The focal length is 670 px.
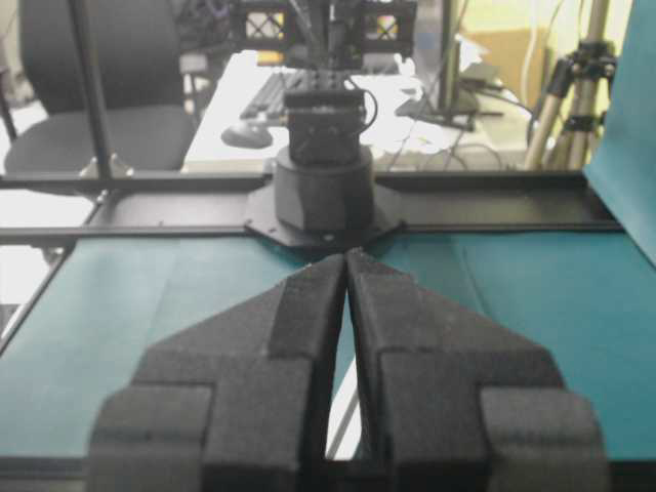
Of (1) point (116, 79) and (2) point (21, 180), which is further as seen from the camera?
(1) point (116, 79)

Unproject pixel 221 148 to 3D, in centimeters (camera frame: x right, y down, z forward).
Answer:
(-19.5, -20.6, 127.3)

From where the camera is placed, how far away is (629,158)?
2.721ft

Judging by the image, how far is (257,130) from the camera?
4.339 feet

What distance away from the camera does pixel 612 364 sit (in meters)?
0.606

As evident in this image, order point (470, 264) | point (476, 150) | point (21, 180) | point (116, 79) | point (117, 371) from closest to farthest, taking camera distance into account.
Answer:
point (117, 371) → point (470, 264) → point (21, 180) → point (476, 150) → point (116, 79)

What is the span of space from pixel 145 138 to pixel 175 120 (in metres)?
0.147

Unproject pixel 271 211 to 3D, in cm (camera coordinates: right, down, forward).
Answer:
(-6.8, -5.7, 85.6)

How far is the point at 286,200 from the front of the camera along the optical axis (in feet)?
2.670

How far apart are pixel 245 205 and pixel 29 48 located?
1.237 metres

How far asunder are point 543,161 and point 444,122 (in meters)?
0.314

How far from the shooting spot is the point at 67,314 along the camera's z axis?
0.677m

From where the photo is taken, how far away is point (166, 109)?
184.1cm

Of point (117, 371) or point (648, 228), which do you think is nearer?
point (117, 371)

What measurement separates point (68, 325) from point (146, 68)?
4.430 feet

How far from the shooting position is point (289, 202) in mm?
810

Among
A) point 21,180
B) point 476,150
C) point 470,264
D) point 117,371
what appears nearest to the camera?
point 117,371

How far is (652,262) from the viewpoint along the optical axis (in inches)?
29.55

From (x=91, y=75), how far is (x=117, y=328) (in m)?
0.437

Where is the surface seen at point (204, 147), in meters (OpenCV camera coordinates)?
(-0.229, -0.208, 1.278)

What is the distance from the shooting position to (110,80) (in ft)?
6.025

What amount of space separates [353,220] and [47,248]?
0.382m

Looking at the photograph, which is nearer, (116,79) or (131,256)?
(131,256)
